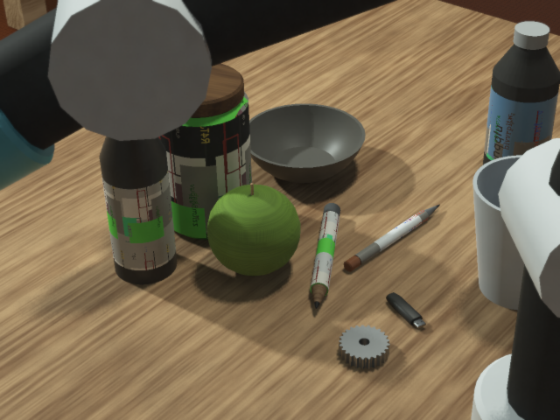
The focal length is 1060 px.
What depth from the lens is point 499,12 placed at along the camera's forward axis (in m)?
2.931

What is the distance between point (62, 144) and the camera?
105.8 cm

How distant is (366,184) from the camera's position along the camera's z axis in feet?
3.244

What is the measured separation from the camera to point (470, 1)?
2.997m

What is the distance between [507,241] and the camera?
0.794 meters

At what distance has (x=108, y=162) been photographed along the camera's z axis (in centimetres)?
81.4

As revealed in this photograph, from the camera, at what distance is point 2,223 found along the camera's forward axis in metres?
0.949

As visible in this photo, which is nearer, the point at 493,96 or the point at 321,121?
the point at 493,96

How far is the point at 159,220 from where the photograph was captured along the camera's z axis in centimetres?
84.5

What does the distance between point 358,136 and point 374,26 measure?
30.5 cm

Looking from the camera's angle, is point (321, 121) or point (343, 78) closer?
point (321, 121)

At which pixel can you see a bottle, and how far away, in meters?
(139,209), 0.830 meters

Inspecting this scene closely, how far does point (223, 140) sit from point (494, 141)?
269 mm

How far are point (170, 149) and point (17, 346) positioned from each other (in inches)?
7.89

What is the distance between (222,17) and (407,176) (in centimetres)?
51.7

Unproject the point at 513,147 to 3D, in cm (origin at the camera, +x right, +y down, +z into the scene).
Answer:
(21.3, -5.7, 96.6)

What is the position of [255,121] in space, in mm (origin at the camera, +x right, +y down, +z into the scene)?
(-24, -86, 1019)

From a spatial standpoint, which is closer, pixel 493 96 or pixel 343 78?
pixel 493 96
